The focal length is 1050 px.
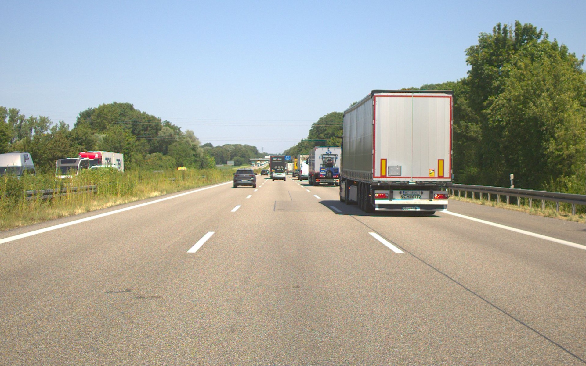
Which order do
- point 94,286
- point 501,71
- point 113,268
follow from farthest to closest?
point 501,71
point 113,268
point 94,286

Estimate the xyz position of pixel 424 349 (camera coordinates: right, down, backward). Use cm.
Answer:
(113, 144, -888)

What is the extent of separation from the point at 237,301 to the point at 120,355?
3585 millimetres

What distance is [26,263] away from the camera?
636 inches

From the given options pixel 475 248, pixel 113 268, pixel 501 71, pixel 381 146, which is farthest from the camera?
pixel 501 71

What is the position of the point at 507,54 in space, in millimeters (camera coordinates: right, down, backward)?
(12749, -7311, -61534)

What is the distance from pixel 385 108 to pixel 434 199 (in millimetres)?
3234

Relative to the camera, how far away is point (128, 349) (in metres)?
8.63

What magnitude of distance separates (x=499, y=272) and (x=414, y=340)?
6.65 metres

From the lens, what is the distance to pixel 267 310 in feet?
36.4

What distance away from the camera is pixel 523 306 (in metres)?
11.7

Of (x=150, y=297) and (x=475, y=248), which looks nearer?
(x=150, y=297)

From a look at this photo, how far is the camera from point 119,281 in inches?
543

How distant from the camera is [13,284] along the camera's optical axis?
13.4 meters

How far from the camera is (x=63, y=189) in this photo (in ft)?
123

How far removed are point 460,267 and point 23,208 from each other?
16815 millimetres

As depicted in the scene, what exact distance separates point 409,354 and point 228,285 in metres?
5.39

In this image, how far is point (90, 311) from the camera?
11.1m

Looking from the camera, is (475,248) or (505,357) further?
(475,248)

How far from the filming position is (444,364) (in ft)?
27.0

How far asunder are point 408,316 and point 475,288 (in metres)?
2.89

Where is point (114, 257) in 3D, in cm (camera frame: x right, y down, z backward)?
(-293, 129, -1733)

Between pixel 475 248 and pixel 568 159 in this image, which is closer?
pixel 475 248
